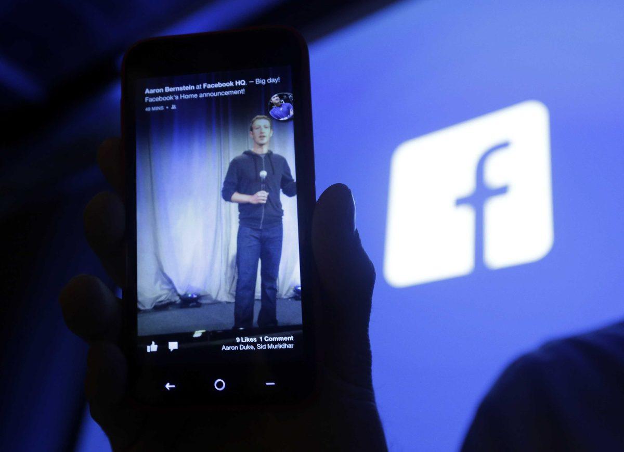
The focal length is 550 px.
I want to know how far the smartphone at (218,218) is from the camera. Measure in mm.
About 184 mm
how about the spot at pixel (239,87), is it farther than 100 mm from the camera
Yes
What is the distance between the camera and the spot at pixel (412,278) in mm?
About 249 mm
